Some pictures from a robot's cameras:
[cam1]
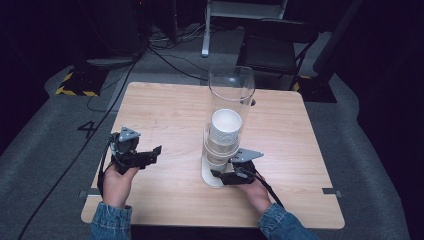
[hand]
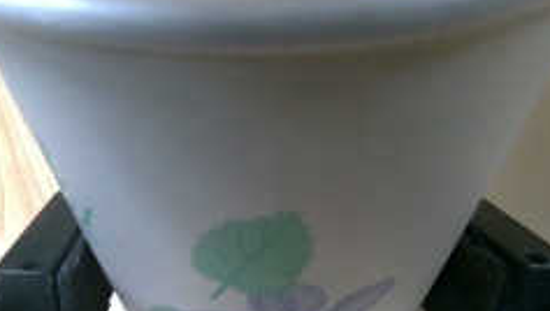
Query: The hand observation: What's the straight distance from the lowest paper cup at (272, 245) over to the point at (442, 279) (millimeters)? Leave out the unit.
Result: 47
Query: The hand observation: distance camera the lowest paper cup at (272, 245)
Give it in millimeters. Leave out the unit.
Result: 52
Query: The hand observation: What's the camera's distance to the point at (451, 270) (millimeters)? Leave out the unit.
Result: 85
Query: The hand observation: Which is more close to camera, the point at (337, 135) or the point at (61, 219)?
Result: point at (337, 135)
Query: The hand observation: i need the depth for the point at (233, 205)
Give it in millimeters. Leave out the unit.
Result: 48
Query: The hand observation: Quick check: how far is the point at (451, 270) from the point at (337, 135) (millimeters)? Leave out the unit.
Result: 53
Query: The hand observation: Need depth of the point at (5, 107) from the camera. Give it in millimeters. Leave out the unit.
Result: 194
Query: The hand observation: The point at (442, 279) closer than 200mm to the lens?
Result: Yes
